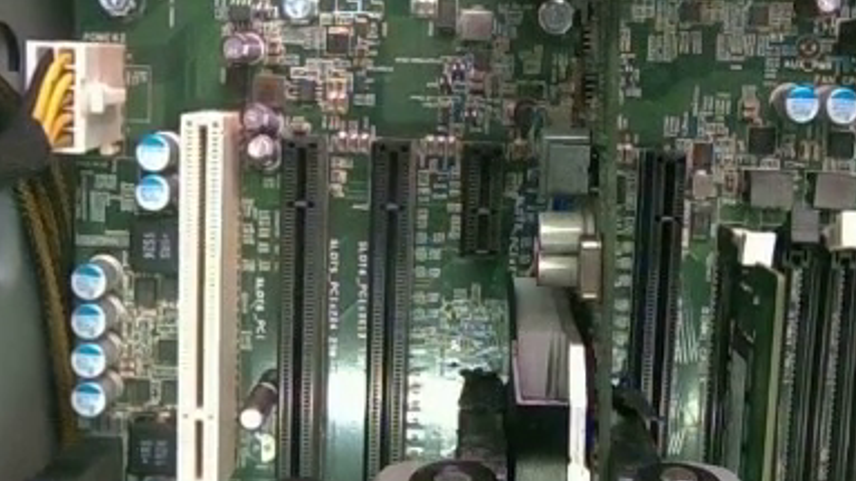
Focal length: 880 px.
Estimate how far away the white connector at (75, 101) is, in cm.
17.6
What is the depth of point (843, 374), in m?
0.208
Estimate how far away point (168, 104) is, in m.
0.202
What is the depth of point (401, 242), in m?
0.205
